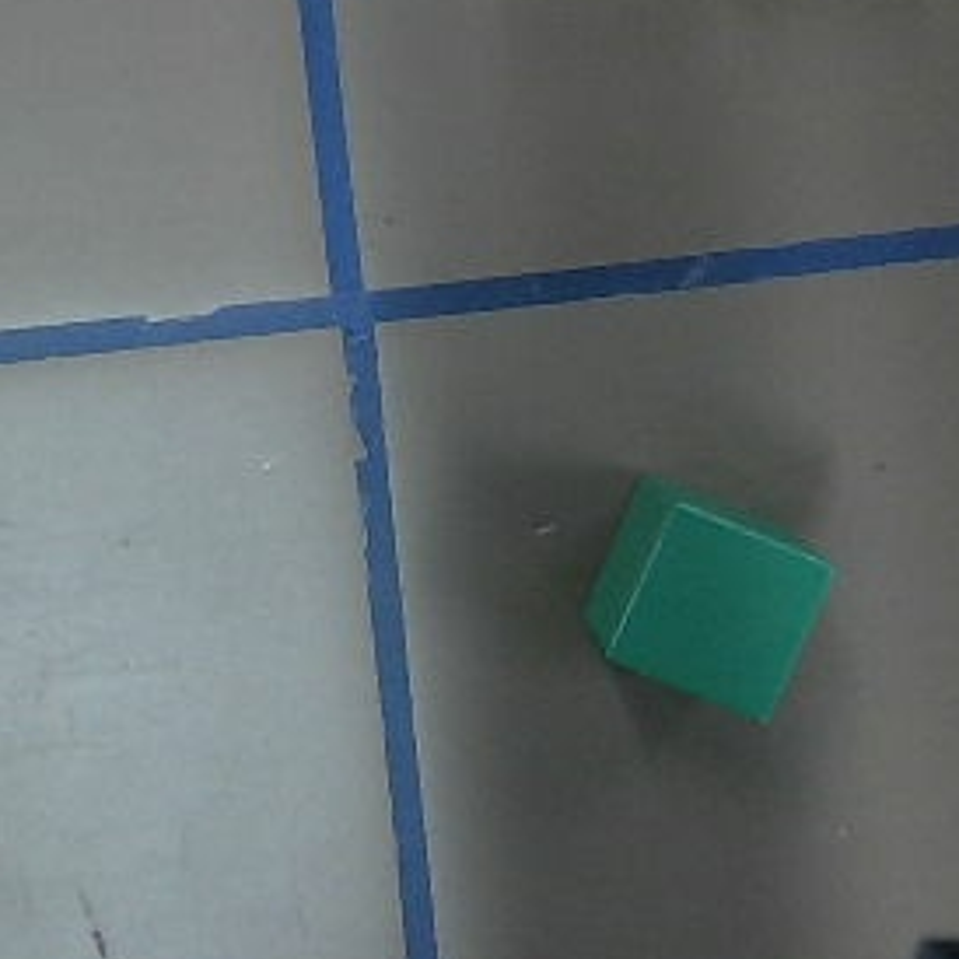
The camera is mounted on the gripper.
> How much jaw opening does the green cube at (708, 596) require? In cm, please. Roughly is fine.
6
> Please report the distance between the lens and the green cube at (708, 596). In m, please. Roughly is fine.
0.45
